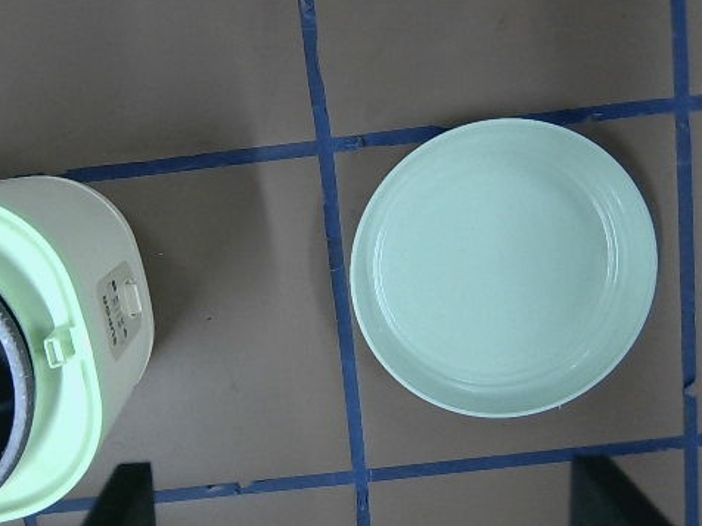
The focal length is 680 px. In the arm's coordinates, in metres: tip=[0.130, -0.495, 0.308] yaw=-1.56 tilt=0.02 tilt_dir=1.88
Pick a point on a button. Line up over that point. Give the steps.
Button: pixel (133, 299)
Where the gripper would land: (336, 264)
Error right in the picture ≈ -0.118 m
Error up in the picture ≈ -0.006 m
Picture right, in the arm's axes = (cos(yaw), sin(yaw)) = (cos(-1.56), sin(-1.56)) = (0.011, -1.000)
Picture up, in the arm's axes = (-sin(yaw), cos(yaw)) = (1.000, 0.011)
Move = error right × picture right + error up × picture up = -0.118 × (0.011, -1.000) + (-0.006) × (1.000, 0.011) = (-0.007, 0.118) m
Goal = tip + move = (0.130, -0.495) + (-0.007, 0.118) = (0.123, -0.377) m
Length of the move = √((-0.007)² + 0.118²) = 0.118 m
Lined up to begin with (within 0.02 m)? 0.118 ≥ 0.02, so no
